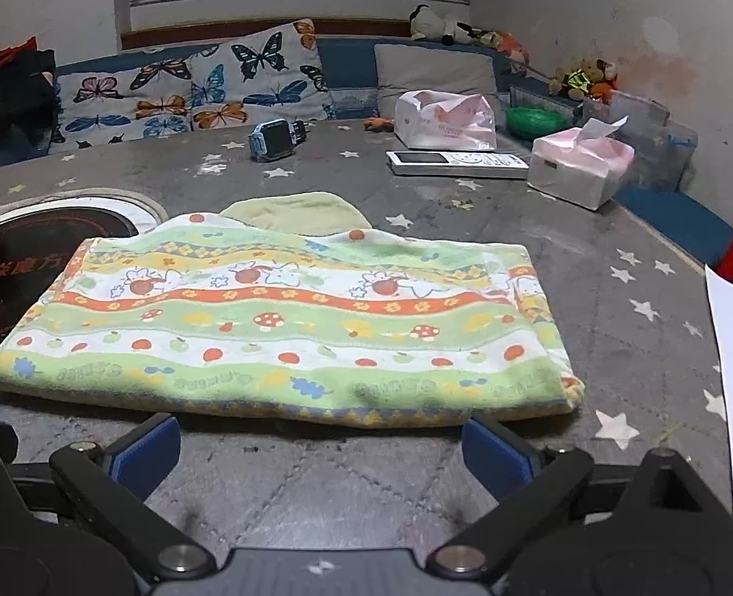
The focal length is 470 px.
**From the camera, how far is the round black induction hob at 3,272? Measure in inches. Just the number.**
11.7

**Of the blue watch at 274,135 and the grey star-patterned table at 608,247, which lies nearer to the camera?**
grey star-patterned table

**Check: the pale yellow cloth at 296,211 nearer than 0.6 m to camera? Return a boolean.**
true

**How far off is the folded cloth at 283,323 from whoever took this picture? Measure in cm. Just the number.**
22.8

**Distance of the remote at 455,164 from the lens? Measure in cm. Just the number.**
47.8

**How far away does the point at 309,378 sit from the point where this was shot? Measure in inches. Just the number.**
7.9

